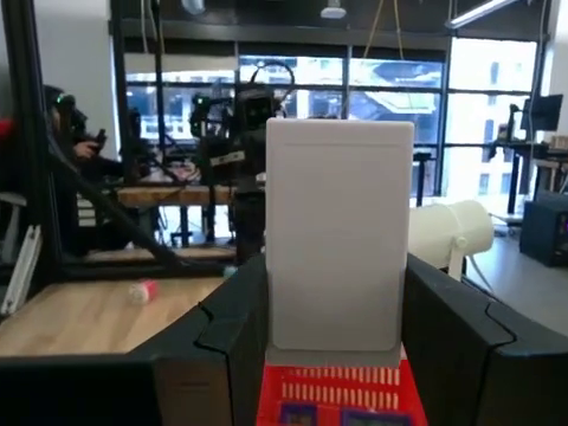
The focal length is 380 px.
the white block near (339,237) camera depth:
0.10m
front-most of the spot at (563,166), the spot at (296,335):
the spot at (296,335)
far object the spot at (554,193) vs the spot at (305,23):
the spot at (305,23)
